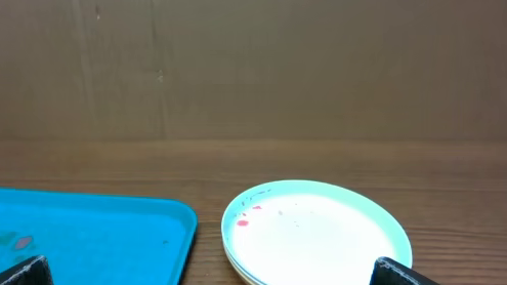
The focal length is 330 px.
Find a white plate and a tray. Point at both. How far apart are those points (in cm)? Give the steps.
White plate: at (308, 234), depth ≈ 37.7 cm
Tray: at (113, 240), depth ≈ 38.6 cm
Gap in the image plane ≈ 22.5 cm
Depth gap = 38.6 − 37.7 = 0.9 cm
Straight-line distance = √(gap in the image plane² + depth gap²) = √(22.5² + 0.9²) = 22.5 cm
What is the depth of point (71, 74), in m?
0.622
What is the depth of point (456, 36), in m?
0.519
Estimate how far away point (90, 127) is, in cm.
66.3
